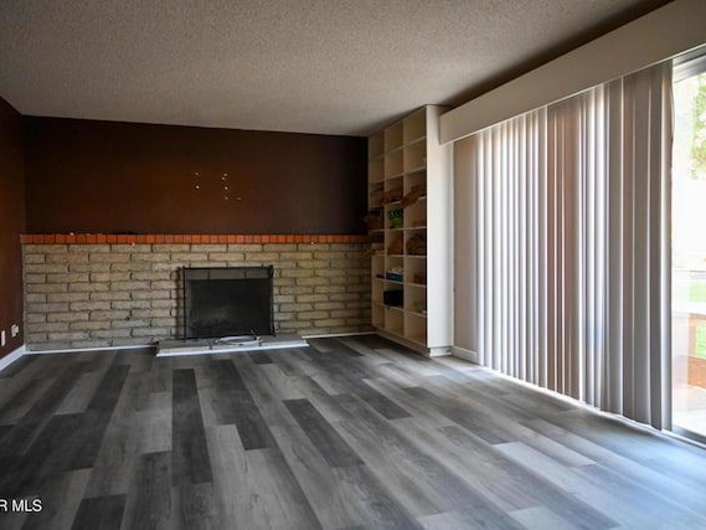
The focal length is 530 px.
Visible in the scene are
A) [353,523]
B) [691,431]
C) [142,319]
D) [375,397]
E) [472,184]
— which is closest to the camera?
[353,523]

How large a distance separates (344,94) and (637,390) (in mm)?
3274

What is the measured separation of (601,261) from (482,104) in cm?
176

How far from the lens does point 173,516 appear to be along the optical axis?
6.83 ft

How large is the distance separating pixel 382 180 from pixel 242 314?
7.38 feet

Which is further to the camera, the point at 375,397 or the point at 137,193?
the point at 137,193

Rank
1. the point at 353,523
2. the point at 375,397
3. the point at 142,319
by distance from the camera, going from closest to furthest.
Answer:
the point at 353,523, the point at 375,397, the point at 142,319

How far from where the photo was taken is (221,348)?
543 centimetres

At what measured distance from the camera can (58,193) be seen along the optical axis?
551cm

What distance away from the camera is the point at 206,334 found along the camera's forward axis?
19.1ft

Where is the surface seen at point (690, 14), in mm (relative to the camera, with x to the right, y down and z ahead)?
(1657, -1231, 2623)

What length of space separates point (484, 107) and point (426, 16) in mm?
1392

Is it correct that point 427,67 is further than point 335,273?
No

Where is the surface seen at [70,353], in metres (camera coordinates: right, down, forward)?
(-2.86, 0.89, 5.37)

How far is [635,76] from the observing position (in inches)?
119

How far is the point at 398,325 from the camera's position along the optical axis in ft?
20.0

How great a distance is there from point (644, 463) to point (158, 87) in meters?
4.33

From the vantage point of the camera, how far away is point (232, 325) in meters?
5.91

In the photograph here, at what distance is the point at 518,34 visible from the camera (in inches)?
133

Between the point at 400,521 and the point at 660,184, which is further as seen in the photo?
the point at 660,184

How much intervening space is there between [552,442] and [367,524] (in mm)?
1301

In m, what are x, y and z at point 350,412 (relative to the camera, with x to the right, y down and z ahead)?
(-0.02, 0.95, 3.41)

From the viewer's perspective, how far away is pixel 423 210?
17.8ft
